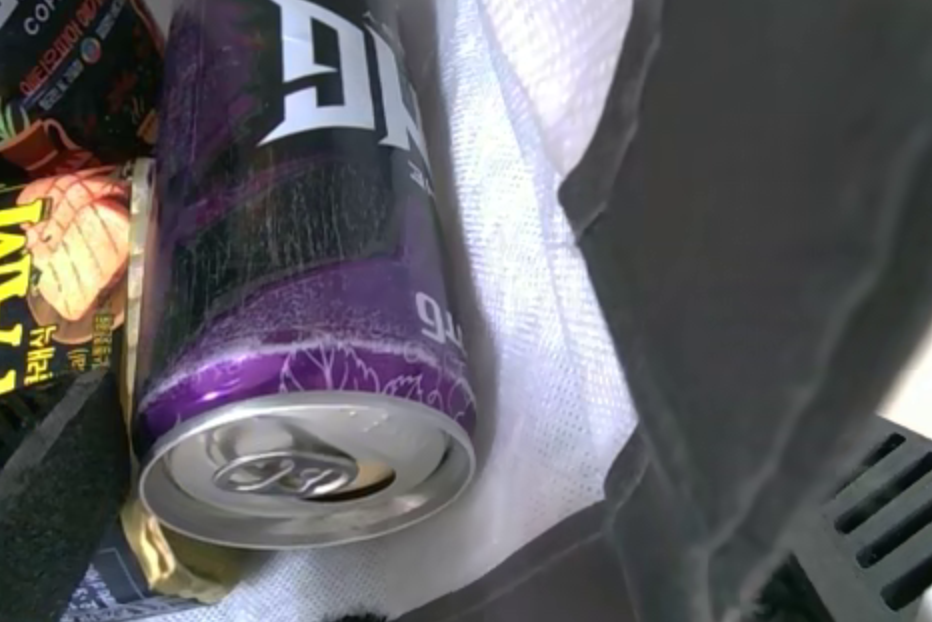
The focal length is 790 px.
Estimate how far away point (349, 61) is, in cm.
14.9
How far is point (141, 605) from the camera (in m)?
0.151
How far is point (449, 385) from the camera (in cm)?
12.3
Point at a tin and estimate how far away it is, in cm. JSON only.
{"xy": [307, 399], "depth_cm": 11.3}
